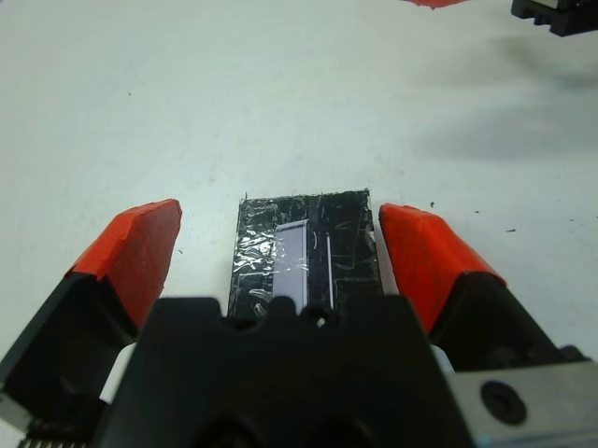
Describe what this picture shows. A close view past a black gripper with red-orange fingertips shows a shiny black square object with a pale strip between them, over a white surface.
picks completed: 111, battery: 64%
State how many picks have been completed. 111 picks
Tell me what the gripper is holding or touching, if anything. The shiny black square object sits between the red-orange fingertips, but it isn't clear whether they are gripping it.
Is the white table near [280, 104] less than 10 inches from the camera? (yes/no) Yes.
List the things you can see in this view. A black gripper with two red-orange fingertips, a shiny black square object with a pale strip on it, a white surface with a few dark specks, and part of a red and a black object at the top right.
